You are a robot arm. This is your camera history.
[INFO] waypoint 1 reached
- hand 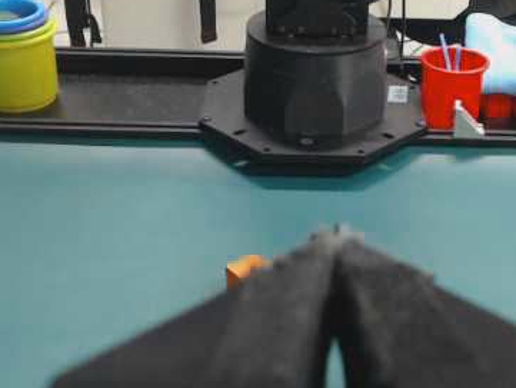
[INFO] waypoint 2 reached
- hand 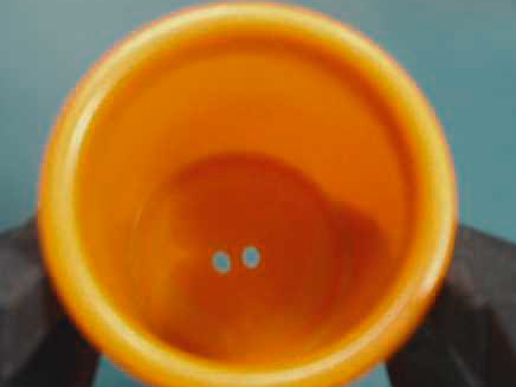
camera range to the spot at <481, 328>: 9cm
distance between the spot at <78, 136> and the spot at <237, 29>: 3cm
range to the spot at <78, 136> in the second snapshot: 10cm
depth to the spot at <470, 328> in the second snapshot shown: 9cm
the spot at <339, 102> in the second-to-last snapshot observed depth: 73cm
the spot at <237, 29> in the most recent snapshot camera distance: 11cm
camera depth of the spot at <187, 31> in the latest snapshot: 10cm
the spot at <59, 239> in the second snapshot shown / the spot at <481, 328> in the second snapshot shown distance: 5cm
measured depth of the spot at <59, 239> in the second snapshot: 9cm
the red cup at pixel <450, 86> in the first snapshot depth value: 80cm
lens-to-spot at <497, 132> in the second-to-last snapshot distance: 81cm
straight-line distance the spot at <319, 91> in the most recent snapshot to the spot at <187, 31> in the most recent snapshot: 2cm
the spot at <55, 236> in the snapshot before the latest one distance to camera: 68cm
